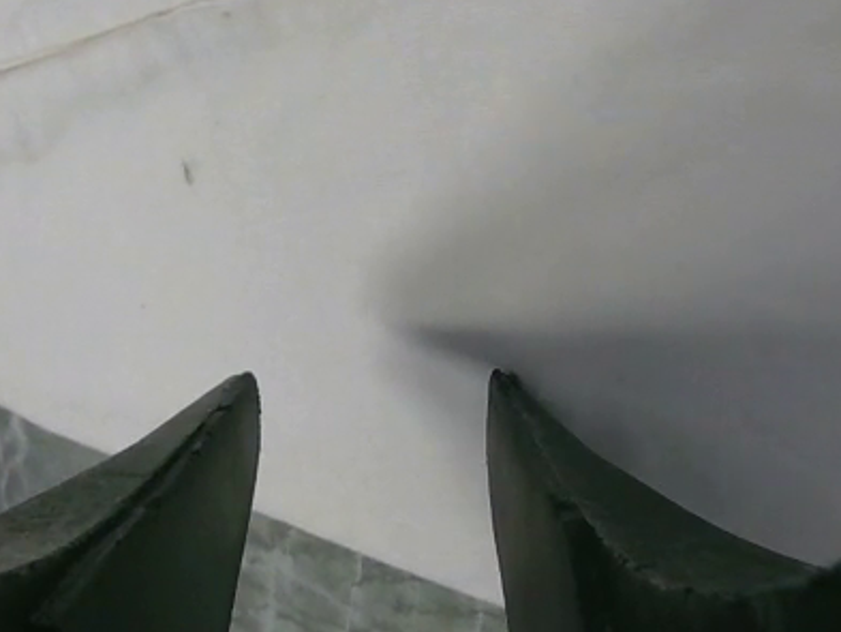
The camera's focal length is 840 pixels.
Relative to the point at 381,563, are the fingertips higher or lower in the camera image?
higher
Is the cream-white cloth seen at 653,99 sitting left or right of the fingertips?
right
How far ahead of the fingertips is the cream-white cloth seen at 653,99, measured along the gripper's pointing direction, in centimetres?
0.9 cm
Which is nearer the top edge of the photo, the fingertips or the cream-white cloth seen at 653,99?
the cream-white cloth seen at 653,99
